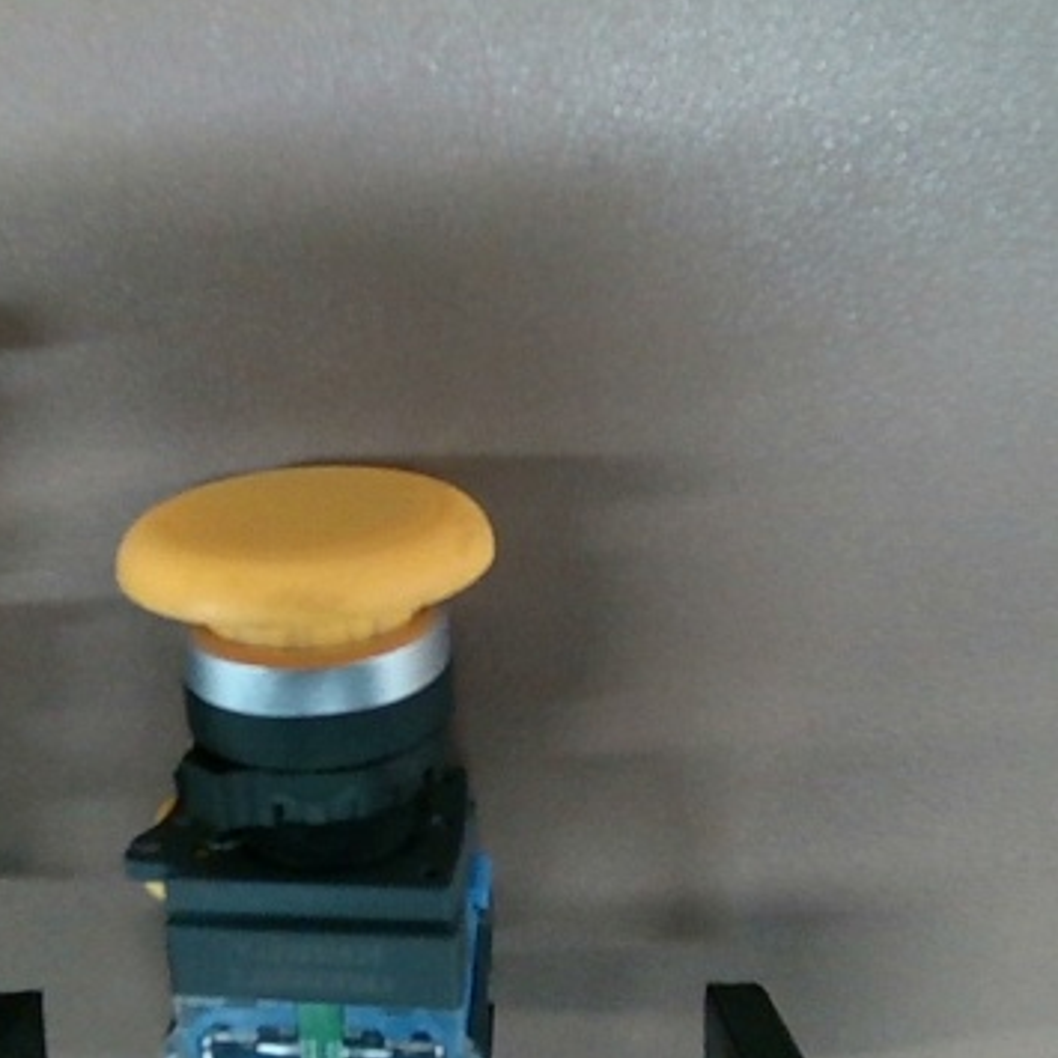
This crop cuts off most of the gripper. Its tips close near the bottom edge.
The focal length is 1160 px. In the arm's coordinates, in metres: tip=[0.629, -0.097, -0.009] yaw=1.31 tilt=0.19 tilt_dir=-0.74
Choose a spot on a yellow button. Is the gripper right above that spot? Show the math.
Yellow button: at (287, 558)
Going straight down, the gripper lands at: (375, 1011)
Gap right in the picture ≈ -0.002 m
Gap up in the picture ≈ 0.074 m
Picture right, in the arm's axes = (cos(yaw), sin(yaw)) = (cos(1.31), sin(1.31)) = (0.258, 0.966)
Picture up, in the arm's axes = (-sin(yaw), cos(yaw)) = (-0.966, 0.258)
Move = gap right × picture right + gap up × picture up = -0.002 × (0.258, 0.966) + 0.074 × (-0.966, 0.258) = (-0.072, 0.017) m
New position = tip + move = (0.629, -0.097) + (-0.072, 0.017) = (0.557, -0.080) m
Distance to move = √((-0.072)² + 0.017²) = 0.074 m
Lined up (within 0.02 m)? 0.074 ≥ 0.02, so no
